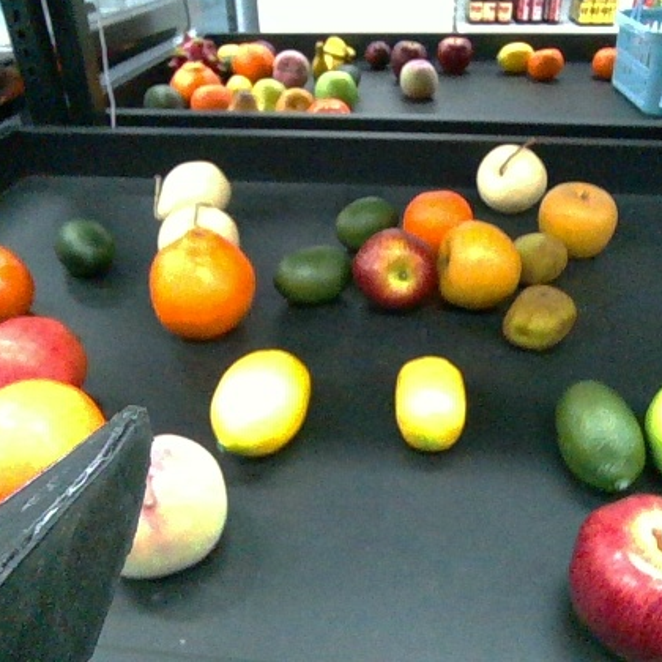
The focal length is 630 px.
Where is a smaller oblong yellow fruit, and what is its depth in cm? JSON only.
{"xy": [431, 404], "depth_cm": 47.5}
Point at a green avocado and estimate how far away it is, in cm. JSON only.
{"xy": [599, 434], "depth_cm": 44.2}
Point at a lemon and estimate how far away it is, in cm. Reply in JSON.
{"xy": [260, 401], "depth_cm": 47.0}
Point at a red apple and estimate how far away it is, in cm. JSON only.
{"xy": [653, 580], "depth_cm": 31.2}
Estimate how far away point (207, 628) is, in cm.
36.6
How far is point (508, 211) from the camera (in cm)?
86.1
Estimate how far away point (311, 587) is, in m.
0.392
